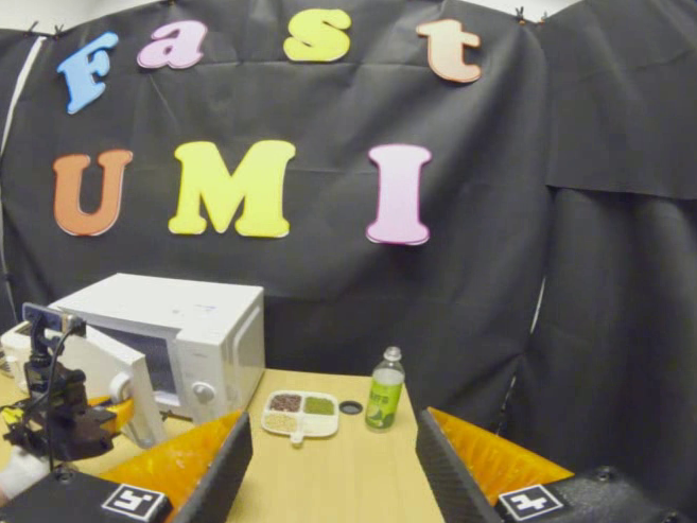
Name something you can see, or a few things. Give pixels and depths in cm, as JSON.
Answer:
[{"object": "microwave", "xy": [204, 320], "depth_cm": 56.1}, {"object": "wooden table", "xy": [320, 522], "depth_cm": 36.4}]

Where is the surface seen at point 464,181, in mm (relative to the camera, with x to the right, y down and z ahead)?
(310, -244, 849)

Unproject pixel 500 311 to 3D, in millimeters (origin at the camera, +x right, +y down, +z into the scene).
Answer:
(431, 151, 880)

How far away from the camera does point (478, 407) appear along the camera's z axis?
0.956 meters

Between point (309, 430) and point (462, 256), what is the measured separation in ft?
2.037

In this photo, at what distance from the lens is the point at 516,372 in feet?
3.012

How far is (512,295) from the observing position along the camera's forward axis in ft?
2.842

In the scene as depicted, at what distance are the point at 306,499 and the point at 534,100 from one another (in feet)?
3.921

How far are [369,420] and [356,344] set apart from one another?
337 millimetres

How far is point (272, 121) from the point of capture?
86.5 cm

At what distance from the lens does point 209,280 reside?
0.923 metres

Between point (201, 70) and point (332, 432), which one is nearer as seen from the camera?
point (332, 432)

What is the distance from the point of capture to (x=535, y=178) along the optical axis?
81.6 centimetres

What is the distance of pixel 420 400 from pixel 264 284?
2.060 feet

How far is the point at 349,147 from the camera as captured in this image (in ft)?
2.867

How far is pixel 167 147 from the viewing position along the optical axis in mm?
842
